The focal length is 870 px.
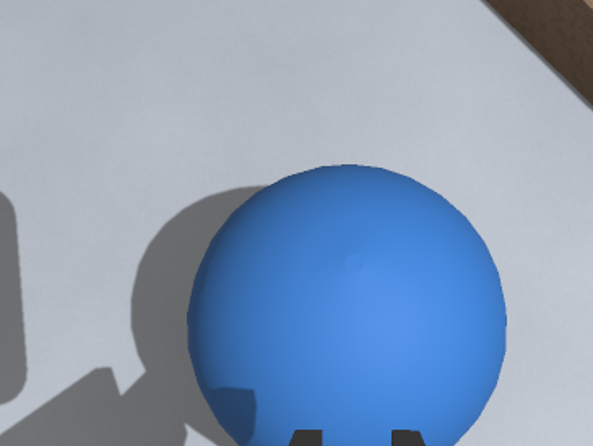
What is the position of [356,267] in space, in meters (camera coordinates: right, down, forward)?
(0.009, 0.007, 0.131)

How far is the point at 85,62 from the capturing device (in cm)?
21.6

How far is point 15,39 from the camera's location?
0.219 meters

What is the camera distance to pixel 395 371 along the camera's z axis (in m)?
0.130

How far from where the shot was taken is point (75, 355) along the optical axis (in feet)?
0.608

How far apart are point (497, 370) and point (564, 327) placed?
4.6 centimetres

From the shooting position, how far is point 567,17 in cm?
19.7

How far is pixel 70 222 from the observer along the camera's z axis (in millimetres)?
198

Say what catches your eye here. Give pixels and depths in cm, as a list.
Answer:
- ball [346,319]: 12.9 cm

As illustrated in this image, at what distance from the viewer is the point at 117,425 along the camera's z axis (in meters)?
0.179

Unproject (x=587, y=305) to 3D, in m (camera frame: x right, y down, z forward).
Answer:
(0.064, 0.018, 0.188)

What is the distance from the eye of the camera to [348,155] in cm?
20.4
